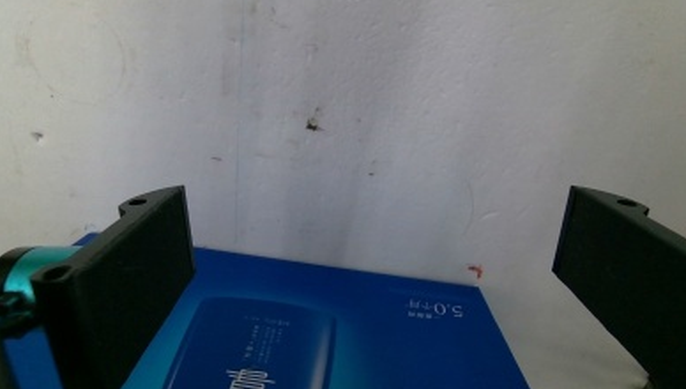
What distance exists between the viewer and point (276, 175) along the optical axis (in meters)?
0.219

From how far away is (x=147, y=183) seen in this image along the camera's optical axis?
221 mm

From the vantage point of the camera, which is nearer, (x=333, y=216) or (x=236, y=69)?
(x=236, y=69)

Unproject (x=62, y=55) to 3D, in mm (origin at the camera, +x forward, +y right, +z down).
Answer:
(196, -146, -72)

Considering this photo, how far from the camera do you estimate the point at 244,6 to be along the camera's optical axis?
0.614 feet

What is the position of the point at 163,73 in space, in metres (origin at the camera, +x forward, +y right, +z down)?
(0.199, -0.094, -0.063)

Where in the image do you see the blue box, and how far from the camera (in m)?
(319, 333), 0.182 m

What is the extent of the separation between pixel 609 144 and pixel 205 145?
0.223 metres

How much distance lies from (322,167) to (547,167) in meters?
0.127

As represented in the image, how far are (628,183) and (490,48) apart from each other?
115mm

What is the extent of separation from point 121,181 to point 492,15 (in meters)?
0.220

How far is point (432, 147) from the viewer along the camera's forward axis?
0.212 m

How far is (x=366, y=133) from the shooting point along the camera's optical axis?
8.26 inches

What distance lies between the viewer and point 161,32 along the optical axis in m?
0.192

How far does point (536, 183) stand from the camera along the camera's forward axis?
0.721ft

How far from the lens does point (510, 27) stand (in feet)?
0.624

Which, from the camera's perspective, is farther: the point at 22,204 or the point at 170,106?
the point at 22,204
